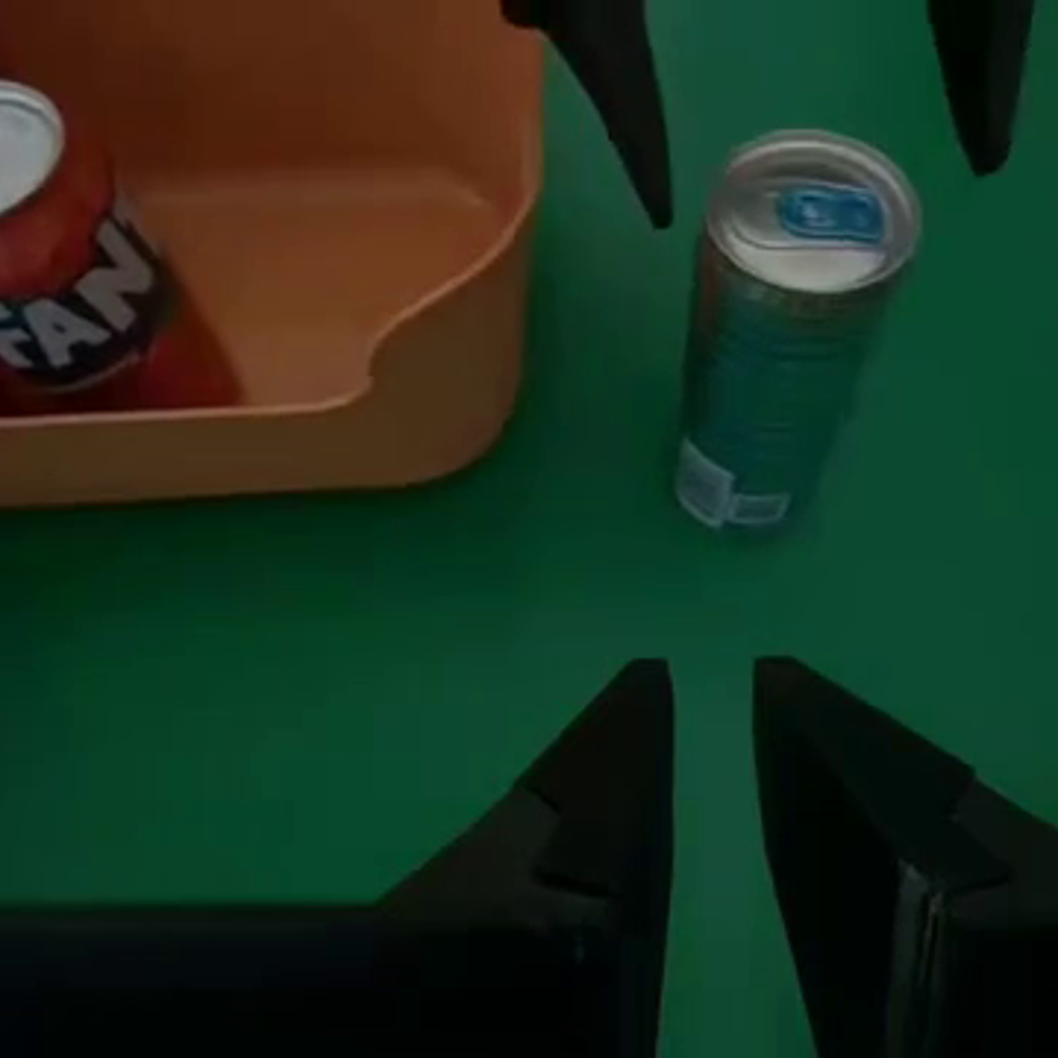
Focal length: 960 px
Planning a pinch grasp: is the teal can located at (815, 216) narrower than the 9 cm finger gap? yep
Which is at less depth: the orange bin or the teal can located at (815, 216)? It looks like the teal can is nearer.
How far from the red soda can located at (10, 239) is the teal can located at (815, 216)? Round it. Around 21 cm.
